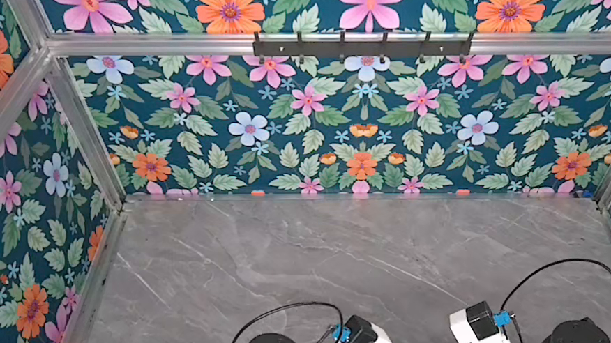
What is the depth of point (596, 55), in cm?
98.8
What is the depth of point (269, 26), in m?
0.938
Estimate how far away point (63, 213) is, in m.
1.063
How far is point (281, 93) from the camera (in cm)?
105.4
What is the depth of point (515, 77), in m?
1.032
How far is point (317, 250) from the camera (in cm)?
113.6
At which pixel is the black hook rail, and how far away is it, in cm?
(384, 47), 93.3 cm
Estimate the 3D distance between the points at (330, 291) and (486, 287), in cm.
33.0
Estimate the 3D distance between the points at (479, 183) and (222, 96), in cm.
63.5
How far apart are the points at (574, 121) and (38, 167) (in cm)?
110.2
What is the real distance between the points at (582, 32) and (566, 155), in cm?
30.5
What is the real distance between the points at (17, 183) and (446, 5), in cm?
82.8
